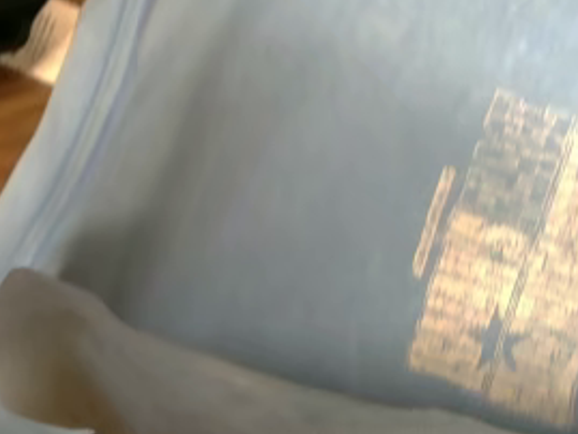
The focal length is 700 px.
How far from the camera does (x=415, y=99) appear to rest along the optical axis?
22.9cm

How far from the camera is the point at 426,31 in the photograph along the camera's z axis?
0.751ft

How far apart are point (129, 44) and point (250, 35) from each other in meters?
0.039

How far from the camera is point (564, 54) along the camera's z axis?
0.758 feet

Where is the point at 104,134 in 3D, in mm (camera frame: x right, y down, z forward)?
(-60, -27, 220)

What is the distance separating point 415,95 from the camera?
9.00 inches

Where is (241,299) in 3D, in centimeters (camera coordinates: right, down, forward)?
(-1.6, 2.6, 22.3)

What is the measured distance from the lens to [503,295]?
9.03 inches

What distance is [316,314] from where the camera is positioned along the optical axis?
0.226 metres

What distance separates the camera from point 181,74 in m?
0.223

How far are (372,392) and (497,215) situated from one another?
0.066 metres

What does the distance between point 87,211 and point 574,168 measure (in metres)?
0.150

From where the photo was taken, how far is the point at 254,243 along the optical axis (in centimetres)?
22.4

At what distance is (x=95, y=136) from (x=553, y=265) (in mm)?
146

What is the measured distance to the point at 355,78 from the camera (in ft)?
0.746

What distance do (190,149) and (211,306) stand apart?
1.99 inches

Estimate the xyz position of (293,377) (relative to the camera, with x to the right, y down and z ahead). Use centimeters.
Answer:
(0.1, 5.1, 22.5)

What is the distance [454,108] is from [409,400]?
9.1 centimetres
